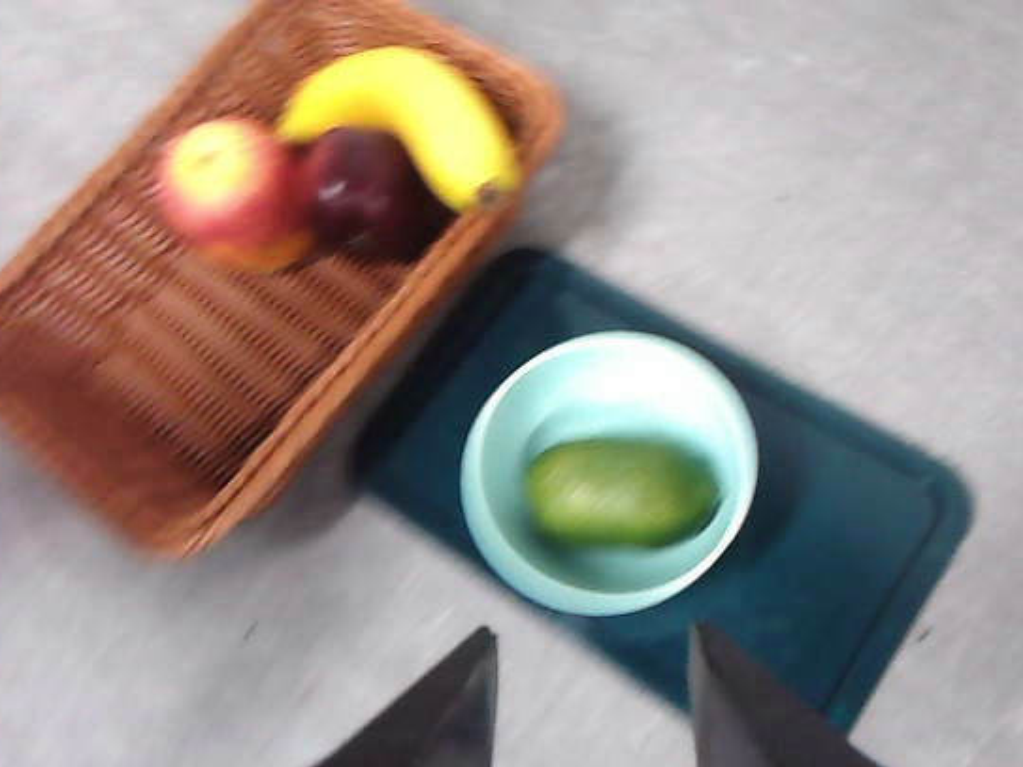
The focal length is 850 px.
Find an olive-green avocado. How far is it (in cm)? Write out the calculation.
Position in the image: (620, 490)
Edges: (524, 493), (718, 493)
Size in pixels = 718 − 524 = 194 px
Actual size ≈ 8.4 cm
Distance = focal length × actual size ÷ size in pixels = 850 × 8.4 ÷ 194 = 36.8 cm
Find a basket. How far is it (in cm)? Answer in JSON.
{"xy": [217, 340], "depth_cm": 45.2}
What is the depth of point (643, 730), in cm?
37.4
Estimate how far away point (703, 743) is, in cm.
10.9
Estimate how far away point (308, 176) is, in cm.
40.7
